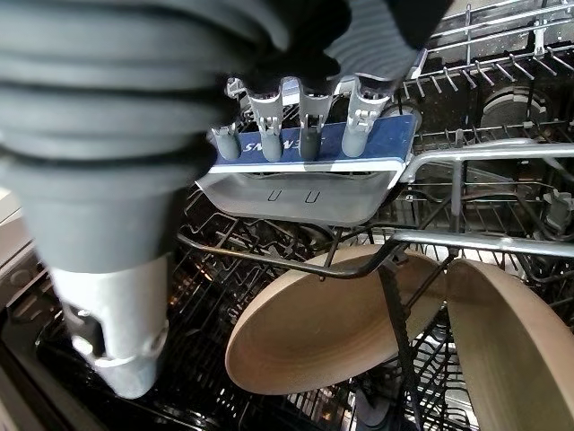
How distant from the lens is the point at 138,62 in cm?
4.3

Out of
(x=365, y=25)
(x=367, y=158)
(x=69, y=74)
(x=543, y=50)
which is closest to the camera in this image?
(x=69, y=74)

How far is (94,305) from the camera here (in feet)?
0.225

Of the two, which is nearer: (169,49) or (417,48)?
(169,49)

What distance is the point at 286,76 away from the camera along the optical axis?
0.076 metres

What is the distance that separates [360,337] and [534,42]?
373 millimetres

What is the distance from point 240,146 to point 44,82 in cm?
17.2

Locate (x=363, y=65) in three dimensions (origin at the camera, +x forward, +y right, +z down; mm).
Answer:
(78, 25, -45)

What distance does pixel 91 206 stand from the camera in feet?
0.178

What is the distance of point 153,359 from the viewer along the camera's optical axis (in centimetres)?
9.3

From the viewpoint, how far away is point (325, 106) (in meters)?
0.137

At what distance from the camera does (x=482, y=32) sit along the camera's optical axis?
0.305 m

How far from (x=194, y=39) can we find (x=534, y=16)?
1.314ft

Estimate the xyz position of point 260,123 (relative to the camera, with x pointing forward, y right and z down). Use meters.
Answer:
(0.152, -0.007, -0.057)

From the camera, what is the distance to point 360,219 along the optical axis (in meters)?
0.178

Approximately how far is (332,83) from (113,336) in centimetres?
11.6

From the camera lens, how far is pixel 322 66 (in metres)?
0.076

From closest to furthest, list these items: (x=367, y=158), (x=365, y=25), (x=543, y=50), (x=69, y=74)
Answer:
(x=69, y=74) → (x=365, y=25) → (x=367, y=158) → (x=543, y=50)

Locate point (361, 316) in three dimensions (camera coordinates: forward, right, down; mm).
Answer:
(342, 106, 105)

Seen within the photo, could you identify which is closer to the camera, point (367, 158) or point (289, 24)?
point (289, 24)

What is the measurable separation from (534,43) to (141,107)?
0.415 m

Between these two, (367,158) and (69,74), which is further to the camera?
(367,158)

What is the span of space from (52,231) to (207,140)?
3.6 cm
